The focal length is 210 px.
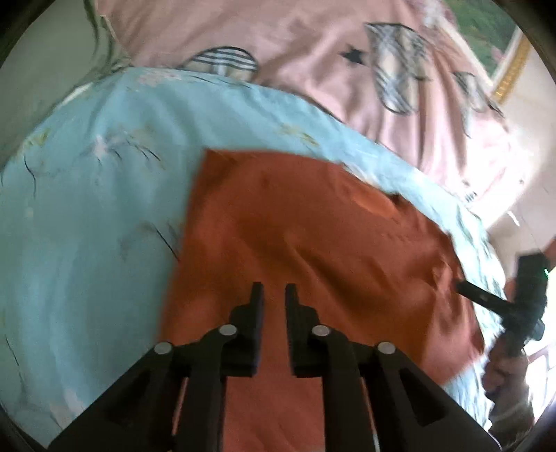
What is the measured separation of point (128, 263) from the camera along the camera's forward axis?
0.13 meters

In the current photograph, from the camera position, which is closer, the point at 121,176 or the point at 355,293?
the point at 121,176

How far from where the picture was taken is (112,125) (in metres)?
0.18

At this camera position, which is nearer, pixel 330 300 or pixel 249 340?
pixel 249 340

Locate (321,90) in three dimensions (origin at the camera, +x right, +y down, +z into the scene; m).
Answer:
(0.091, -0.271, 0.335)

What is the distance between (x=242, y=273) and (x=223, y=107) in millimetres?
238

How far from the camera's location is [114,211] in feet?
0.47

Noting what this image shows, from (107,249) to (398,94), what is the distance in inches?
20.33

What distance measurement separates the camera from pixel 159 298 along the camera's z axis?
127mm

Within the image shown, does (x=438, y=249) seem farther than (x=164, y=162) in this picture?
Yes

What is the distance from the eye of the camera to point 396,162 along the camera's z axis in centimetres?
41.8

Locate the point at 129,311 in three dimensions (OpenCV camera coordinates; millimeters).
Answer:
(-96, 52, 113)

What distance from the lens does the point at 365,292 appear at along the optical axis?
0.20 m

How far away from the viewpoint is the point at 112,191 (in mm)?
149

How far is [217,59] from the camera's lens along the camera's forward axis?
0.29 meters

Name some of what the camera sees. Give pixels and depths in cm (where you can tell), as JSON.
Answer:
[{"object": "orange-red garment", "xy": [313, 243], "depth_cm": 20.5}, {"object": "blue sheet", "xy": [87, 209]}]

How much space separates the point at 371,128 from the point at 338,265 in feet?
1.17
